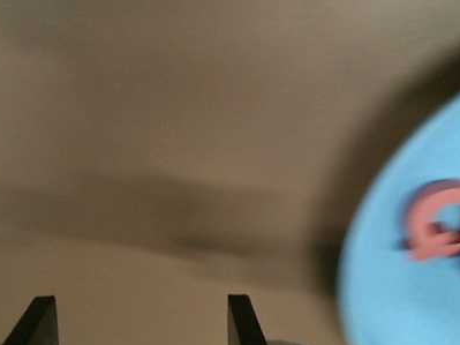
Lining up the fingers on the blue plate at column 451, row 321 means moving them 13.5 centimeters right and 2.0 centimeters down.
